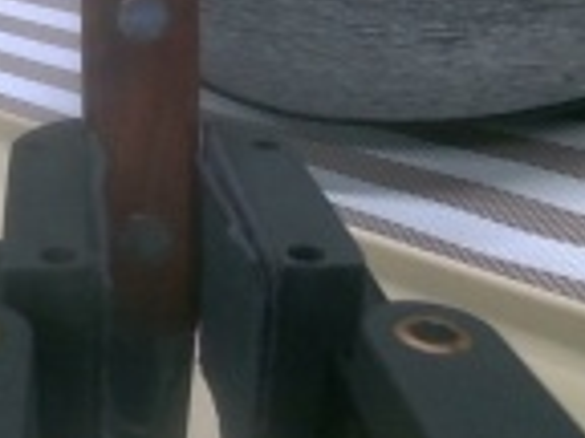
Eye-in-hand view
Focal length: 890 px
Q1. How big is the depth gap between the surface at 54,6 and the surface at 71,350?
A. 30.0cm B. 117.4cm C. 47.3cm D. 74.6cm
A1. A

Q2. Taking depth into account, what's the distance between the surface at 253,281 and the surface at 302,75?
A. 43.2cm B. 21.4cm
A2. B

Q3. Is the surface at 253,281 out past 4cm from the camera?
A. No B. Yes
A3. B

